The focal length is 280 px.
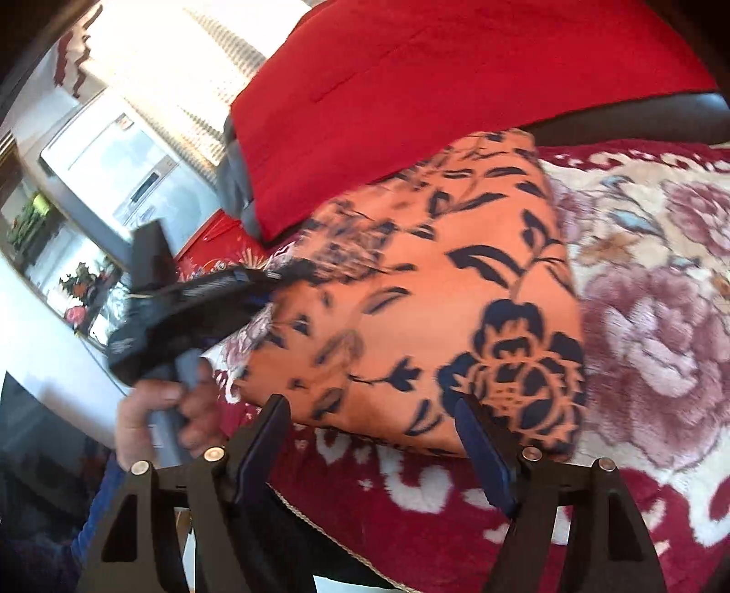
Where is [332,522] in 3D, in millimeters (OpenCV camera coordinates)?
(-30, 167, 185)

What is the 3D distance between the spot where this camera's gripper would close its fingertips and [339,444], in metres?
0.125

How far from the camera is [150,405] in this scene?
0.491 ft

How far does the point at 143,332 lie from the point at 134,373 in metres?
0.035

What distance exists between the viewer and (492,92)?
301 mm

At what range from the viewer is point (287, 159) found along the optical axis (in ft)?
2.016

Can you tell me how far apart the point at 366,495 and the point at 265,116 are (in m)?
0.858

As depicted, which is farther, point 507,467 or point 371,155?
point 371,155

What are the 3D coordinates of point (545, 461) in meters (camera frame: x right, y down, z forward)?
(0.056, 0.046, 0.068)

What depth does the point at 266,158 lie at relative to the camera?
2.158 feet

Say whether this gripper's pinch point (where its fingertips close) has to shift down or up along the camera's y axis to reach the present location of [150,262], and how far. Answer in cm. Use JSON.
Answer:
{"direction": "up", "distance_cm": 8.0}

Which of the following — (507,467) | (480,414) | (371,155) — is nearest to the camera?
(507,467)

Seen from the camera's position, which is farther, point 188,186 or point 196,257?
point 188,186

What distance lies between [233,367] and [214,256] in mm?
350

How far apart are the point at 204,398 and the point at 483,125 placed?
50.1 centimetres

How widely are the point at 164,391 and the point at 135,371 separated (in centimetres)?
2.8

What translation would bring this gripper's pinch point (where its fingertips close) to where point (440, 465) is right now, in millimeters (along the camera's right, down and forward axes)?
(47, 63, 38)

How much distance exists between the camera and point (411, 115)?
39.9 cm

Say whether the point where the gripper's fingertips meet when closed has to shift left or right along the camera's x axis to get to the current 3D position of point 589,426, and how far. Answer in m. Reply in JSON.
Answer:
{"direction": "right", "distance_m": 0.129}

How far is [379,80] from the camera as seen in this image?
0.392m

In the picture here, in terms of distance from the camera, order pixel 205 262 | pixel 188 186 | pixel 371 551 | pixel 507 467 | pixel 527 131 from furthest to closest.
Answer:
pixel 188 186
pixel 205 262
pixel 527 131
pixel 371 551
pixel 507 467

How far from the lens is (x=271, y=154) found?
0.638 metres

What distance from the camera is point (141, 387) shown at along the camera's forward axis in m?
0.149

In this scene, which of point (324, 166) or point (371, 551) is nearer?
point (371, 551)

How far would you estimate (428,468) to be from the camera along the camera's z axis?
0.563 ft

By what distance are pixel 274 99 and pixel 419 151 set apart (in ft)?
1.521

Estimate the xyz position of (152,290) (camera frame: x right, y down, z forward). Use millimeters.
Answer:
(-162, -21, 163)
